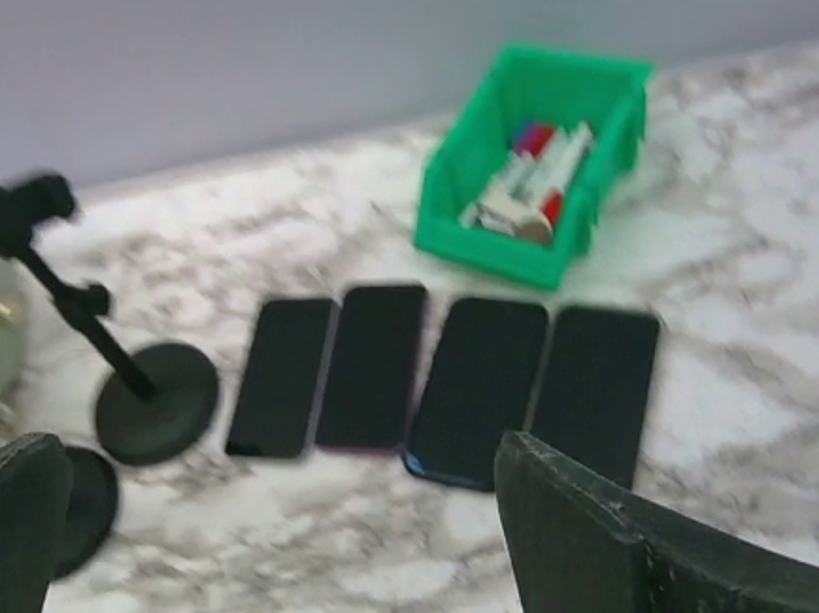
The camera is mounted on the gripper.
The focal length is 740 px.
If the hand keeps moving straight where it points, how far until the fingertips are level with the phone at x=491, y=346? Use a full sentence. The forward offset of the phone at x=491, y=346 from the gripper's fingertips along the gripper's axis is 271 millimeters.
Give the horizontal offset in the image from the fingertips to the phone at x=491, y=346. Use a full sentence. I need to move sideways to line up with the phone at x=491, y=346, and the move is 142 millimeters right.
